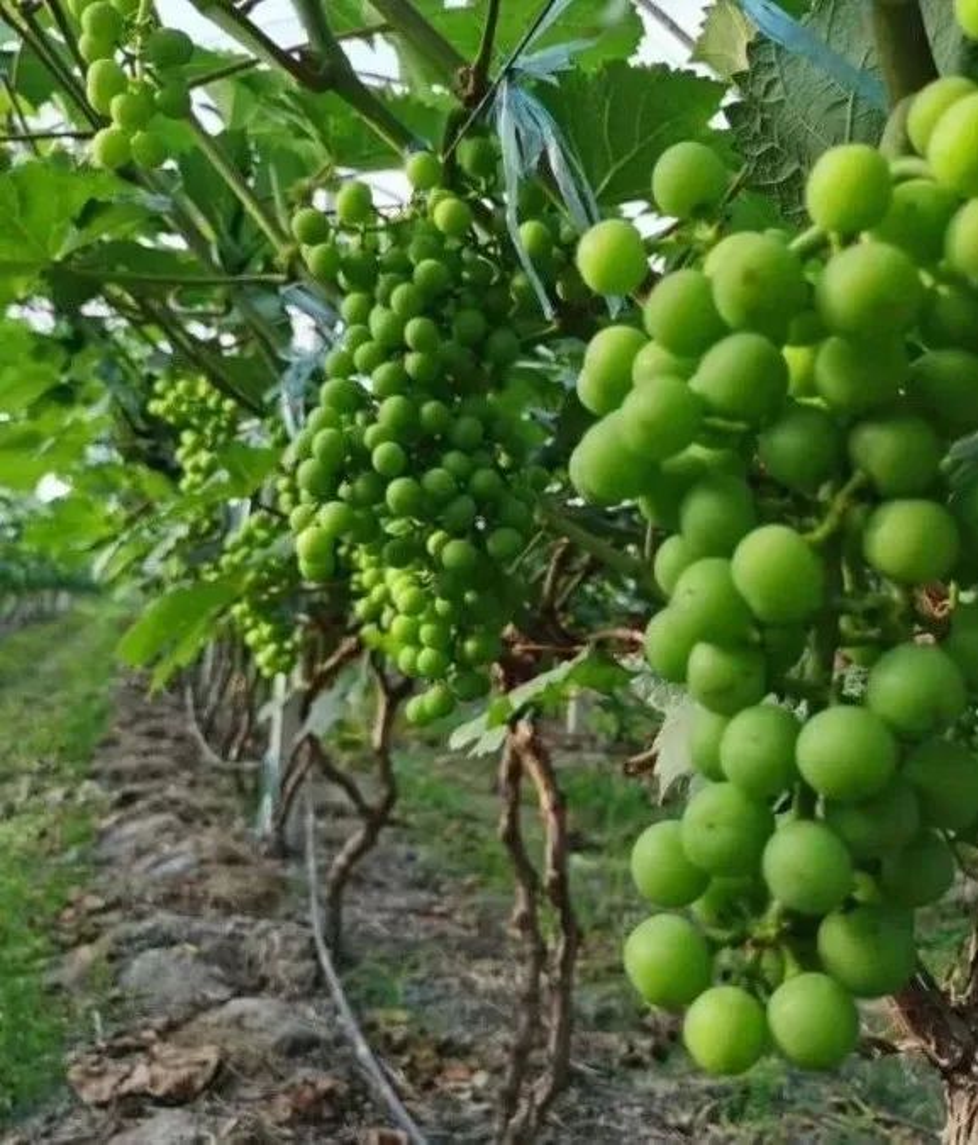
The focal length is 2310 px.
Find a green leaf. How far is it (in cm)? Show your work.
Pixel: (629, 121)
Endpoints: (566, 138), (722, 94)
Size in the image = sqrt((722 - 566)**2 + (138 - 94)**2) = 162 px
Real size ~ 5.2 cm
Distance from the camera = focal length * real size / size in the image = 2310 * 5.2 / 162 = 74.1 cm
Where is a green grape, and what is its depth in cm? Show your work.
Pixel: (756, 284)
Endpoints: (726, 238), (787, 331)
Size in the image = sqrt((787 - 726)**2 + (331 - 238)**2) = 111 px
Real size ~ 2.1 cm
Distance from the camera = focal length * real size / size in the image = 2310 * 2.1 / 111 = 43.7 cm
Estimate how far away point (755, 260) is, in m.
0.444
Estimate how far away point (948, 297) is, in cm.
45.1
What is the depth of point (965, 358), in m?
0.447
